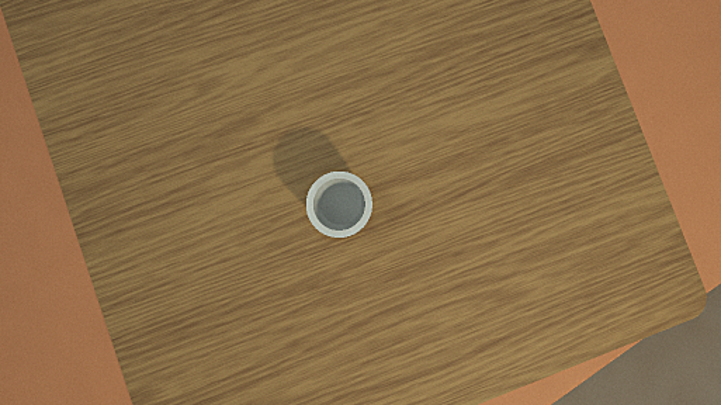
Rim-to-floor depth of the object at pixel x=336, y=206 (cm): 3.3
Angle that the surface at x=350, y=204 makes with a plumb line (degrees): 90
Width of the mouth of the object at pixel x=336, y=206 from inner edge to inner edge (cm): 3.6
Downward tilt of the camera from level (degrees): 89
